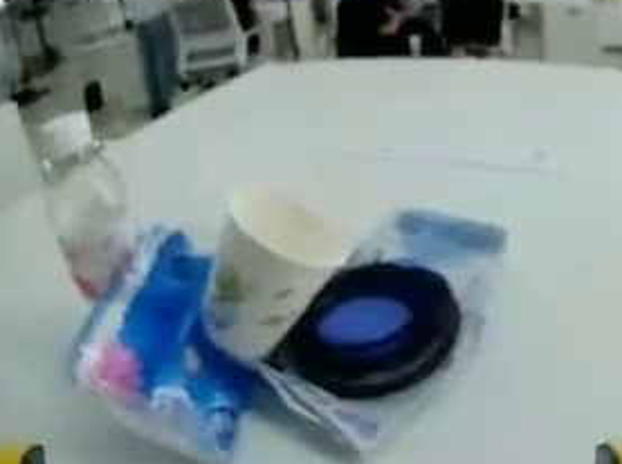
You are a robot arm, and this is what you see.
Query: In this picture, how far from the camera is the paper cup at x=277, y=252 in meters?
Result: 0.246 meters
Query: Tell me how long the paper cup at x=277, y=252 is, end to end. Give it in meters.
Result: 0.090 meters
Query: how wide would u say the paper cup at x=277, y=252 is
Give it in meters.
Result: 0.060 meters
